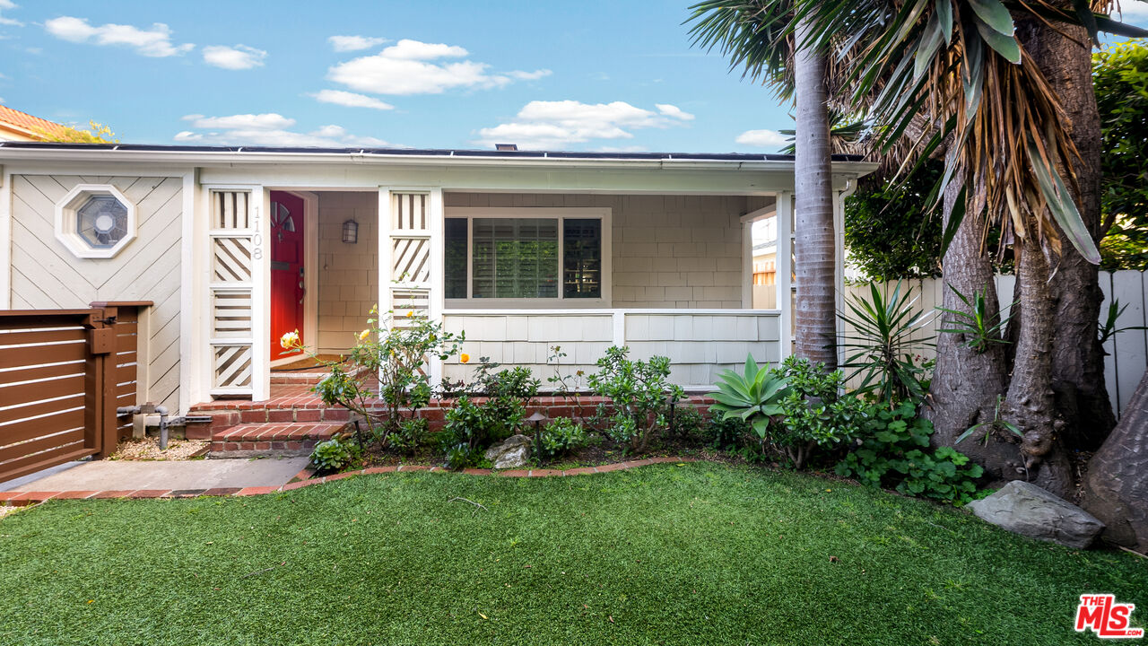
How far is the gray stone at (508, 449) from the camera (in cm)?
368.0
